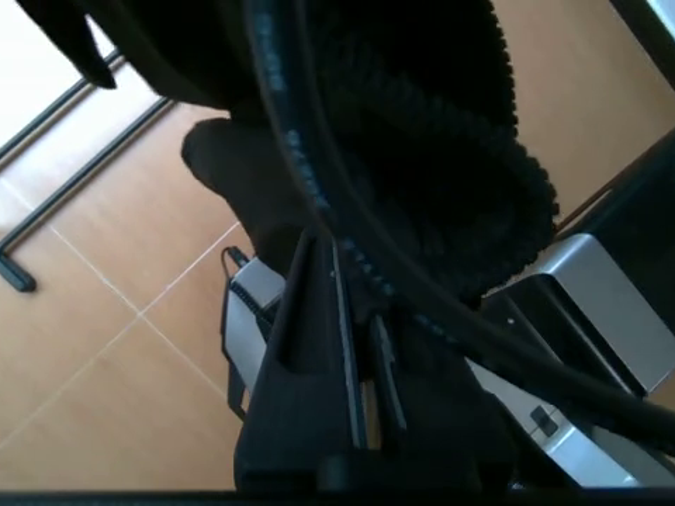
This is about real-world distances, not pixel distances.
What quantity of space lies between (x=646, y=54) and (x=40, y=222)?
181.7cm

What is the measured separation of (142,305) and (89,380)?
0.762 ft

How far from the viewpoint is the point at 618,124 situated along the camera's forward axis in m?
1.447

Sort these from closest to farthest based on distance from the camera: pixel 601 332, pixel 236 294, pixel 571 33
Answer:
pixel 601 332 < pixel 236 294 < pixel 571 33

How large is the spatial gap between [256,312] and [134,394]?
0.476 meters

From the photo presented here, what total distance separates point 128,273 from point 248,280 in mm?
392

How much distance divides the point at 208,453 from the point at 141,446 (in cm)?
17.6

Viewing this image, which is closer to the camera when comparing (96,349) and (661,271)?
(661,271)

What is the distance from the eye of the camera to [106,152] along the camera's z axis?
1104 mm

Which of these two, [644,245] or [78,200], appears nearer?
[644,245]

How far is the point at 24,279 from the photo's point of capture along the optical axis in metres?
1.059

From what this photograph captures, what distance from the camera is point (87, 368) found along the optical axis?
1128mm

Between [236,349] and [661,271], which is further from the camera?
[236,349]

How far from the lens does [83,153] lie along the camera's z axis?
1.101m

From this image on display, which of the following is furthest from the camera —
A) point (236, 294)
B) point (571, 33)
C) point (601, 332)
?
point (571, 33)

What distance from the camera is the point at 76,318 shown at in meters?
1.116

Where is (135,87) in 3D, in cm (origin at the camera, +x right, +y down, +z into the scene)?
(-50.9, -41.7, 111.8)

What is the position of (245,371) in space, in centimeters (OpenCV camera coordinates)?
(-20.0, 25.4, 97.1)

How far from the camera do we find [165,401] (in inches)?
46.34

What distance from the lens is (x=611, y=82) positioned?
1.434 m

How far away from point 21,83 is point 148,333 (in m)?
0.687

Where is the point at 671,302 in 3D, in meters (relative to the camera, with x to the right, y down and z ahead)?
(0.276, 0.041, 0.392)

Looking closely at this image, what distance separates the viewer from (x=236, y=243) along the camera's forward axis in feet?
3.924
